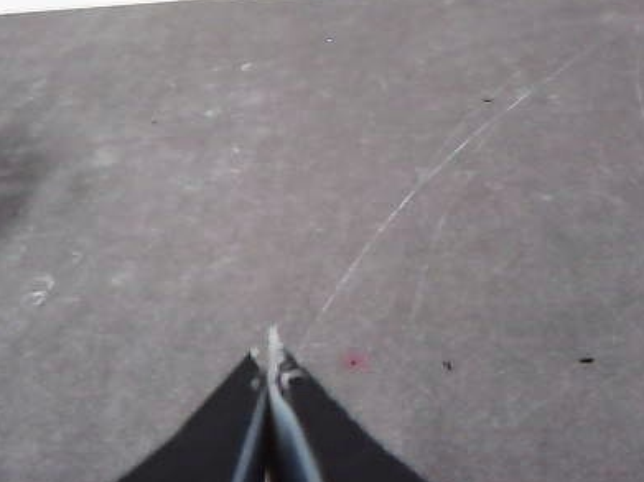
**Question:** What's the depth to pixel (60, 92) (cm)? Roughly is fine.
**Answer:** Depth: 55 cm.

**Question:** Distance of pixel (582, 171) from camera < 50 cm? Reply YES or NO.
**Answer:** YES

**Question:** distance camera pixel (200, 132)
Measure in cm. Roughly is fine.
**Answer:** Its depth is about 48 cm.

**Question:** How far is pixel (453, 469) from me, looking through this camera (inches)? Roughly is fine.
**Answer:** Close to 10 in.

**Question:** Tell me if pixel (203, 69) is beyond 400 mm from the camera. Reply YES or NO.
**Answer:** YES

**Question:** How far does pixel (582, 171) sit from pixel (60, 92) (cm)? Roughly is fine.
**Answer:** It's about 38 cm.

